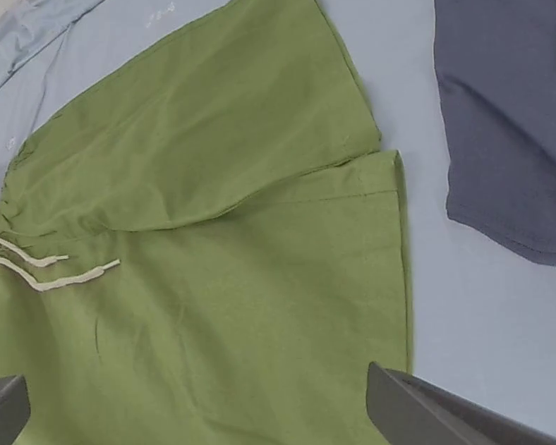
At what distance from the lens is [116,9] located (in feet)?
1.727

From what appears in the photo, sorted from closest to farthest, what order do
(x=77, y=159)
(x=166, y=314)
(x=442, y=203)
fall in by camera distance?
(x=442, y=203)
(x=166, y=314)
(x=77, y=159)

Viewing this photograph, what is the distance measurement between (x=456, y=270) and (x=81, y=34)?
0.707 meters

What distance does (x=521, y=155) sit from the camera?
0.590 ft

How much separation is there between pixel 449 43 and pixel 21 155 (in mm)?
568

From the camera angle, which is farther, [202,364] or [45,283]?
[45,283]

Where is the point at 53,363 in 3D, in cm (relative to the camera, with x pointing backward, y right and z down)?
(-28.8, -20.4, 13.8)

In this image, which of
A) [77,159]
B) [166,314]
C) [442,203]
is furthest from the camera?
[77,159]

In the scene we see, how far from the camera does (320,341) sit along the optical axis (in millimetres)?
205

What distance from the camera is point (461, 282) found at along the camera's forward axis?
0.189 meters

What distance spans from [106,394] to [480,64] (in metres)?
0.348

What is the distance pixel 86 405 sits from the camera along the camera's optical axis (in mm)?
255

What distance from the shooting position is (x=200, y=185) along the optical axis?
10.05 inches

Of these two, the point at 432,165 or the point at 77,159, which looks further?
the point at 77,159

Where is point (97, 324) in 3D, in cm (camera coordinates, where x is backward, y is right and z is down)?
(-27.9, -14.9, 9.0)

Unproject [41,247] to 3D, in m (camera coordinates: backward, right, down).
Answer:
(-0.347, -0.259, 0.031)

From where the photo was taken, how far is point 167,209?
257 millimetres

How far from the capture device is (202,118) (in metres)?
0.269

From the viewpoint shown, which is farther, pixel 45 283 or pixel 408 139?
pixel 45 283

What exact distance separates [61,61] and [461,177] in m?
0.692

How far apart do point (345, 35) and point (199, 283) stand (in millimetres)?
223

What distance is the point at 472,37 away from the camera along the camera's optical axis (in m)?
0.214

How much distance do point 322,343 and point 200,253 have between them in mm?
110
